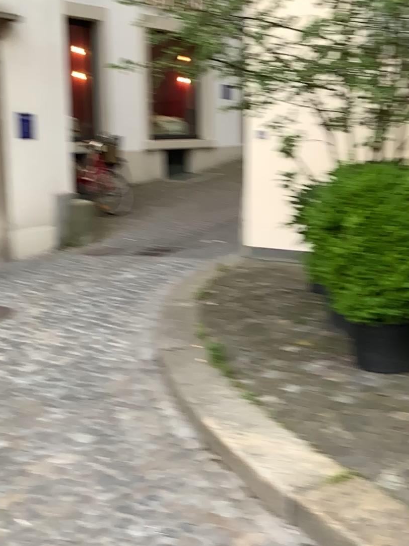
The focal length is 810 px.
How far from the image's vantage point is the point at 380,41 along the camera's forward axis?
3.72 meters

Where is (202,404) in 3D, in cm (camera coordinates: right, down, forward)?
(-1, 65, 402)

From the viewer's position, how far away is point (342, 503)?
115 inches

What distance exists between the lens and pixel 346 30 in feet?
12.2

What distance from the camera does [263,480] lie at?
3.25 m

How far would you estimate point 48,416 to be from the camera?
405 centimetres

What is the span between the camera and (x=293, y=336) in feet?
16.1

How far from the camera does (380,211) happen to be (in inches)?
158

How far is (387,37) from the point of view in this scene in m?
3.70

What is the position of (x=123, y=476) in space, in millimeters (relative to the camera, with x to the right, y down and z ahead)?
(-342, 856, 3376)

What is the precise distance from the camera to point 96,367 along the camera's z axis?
484 cm
